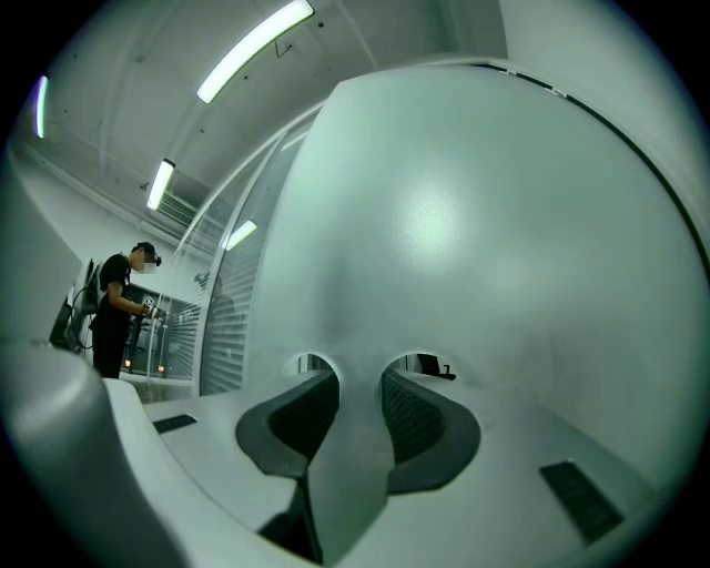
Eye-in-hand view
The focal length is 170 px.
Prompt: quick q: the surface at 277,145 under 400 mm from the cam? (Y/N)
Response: N

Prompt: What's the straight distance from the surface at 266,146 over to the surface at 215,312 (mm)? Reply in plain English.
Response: Measured point to point, the surface at 266,146 and the surface at 215,312 are 1263 mm apart.

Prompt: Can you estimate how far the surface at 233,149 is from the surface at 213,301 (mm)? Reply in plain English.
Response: Between the surface at 213,301 and the surface at 233,149, the distance is 2933 mm.

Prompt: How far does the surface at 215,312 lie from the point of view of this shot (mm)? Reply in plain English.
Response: The camera sees the surface at 215,312 at a depth of 398 mm.

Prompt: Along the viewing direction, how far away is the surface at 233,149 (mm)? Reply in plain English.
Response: The camera is separated from the surface at 233,149 by 1787 mm.

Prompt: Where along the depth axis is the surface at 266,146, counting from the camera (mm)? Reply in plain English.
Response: The camera is separated from the surface at 266,146 by 942 mm.

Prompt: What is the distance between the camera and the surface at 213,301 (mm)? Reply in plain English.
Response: The z-distance from the camera to the surface at 213,301 is 425 mm.

